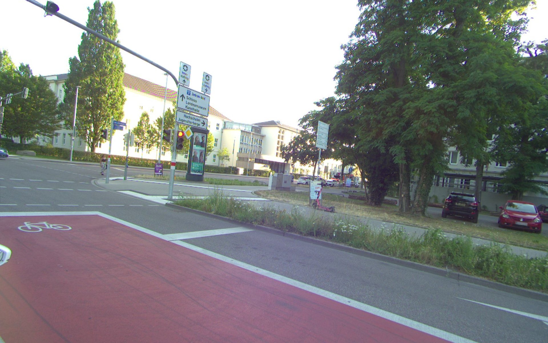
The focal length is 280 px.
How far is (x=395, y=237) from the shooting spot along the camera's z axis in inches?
286

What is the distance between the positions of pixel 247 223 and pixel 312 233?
214cm

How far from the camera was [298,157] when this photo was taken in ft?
122

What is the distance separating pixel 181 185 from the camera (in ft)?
64.1

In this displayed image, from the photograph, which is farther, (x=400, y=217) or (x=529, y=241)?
(x=400, y=217)

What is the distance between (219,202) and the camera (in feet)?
33.0

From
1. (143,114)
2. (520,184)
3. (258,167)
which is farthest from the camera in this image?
(258,167)

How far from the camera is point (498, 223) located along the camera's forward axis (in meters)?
17.9

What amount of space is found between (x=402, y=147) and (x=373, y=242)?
8252mm

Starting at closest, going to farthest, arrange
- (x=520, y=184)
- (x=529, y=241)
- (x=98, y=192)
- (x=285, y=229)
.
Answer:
(x=285, y=229) < (x=529, y=241) < (x=98, y=192) < (x=520, y=184)

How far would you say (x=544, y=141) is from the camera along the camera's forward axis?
79.5ft

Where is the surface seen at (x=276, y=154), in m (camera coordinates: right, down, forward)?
(0.22, -6.62, 78.63)

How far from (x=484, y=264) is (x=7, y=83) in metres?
50.5

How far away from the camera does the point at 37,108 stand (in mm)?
38023

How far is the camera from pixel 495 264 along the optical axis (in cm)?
575

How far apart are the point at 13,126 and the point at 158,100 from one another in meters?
27.2

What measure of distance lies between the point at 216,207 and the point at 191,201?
1.56 m

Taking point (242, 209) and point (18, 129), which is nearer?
point (242, 209)

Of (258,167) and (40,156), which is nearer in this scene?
(40,156)

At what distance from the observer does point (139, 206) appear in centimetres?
1009

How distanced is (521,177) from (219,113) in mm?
66242

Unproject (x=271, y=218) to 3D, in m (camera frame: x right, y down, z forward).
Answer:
(-0.11, 1.17, 8.74)

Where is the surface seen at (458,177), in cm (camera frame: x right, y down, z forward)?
(2306, -25, 3546)
